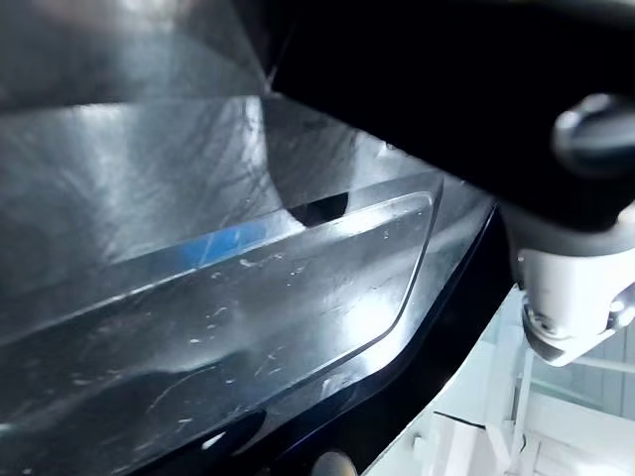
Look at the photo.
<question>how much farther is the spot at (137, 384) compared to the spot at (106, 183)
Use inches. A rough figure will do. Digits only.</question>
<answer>1</answer>
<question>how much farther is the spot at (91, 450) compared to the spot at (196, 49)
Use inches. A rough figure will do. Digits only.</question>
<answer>1</answer>
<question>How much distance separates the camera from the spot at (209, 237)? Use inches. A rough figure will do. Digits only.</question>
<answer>3</answer>
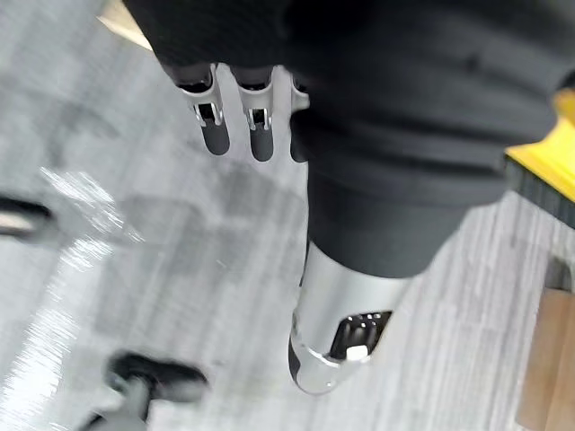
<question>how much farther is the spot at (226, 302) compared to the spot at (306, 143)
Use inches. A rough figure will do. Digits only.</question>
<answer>21</answer>
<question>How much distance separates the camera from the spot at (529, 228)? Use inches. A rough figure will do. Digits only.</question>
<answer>43</answer>
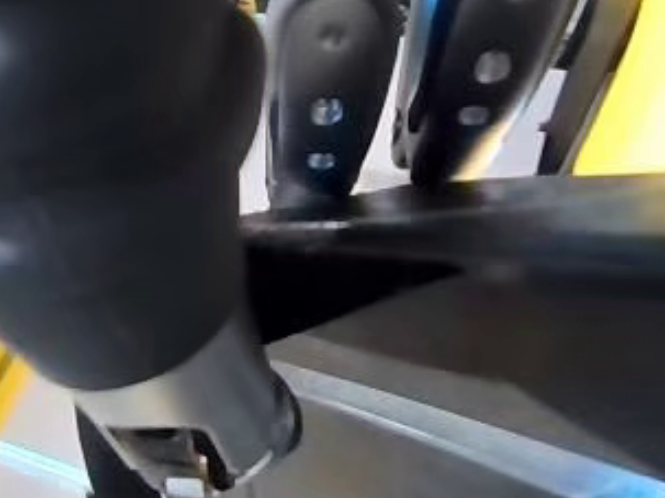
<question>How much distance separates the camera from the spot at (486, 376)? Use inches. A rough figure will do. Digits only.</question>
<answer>4</answer>
